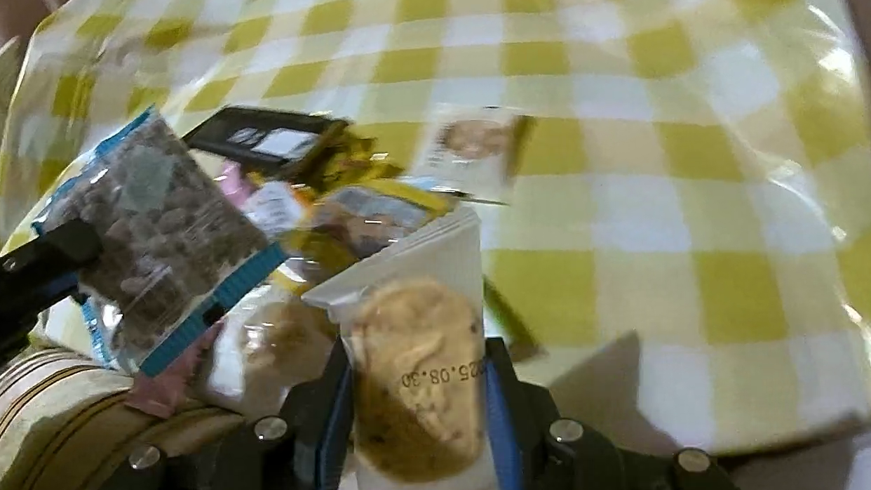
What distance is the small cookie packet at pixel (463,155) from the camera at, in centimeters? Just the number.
25.9
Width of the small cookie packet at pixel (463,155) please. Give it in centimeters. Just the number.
5.9
